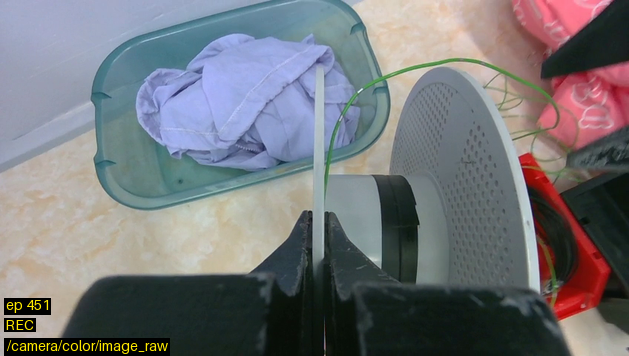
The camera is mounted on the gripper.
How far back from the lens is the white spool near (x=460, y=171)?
0.143 metres
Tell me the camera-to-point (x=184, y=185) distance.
0.455 metres
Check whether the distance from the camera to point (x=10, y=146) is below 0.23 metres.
no
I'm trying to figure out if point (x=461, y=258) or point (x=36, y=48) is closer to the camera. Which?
point (x=461, y=258)
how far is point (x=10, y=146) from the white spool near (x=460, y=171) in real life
0.642 metres
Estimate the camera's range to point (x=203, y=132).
0.402 metres
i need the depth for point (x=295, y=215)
0.434 metres
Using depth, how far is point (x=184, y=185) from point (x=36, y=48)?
0.241 metres
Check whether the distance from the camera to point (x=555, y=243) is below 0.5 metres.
yes
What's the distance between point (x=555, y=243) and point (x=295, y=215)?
0.306 metres
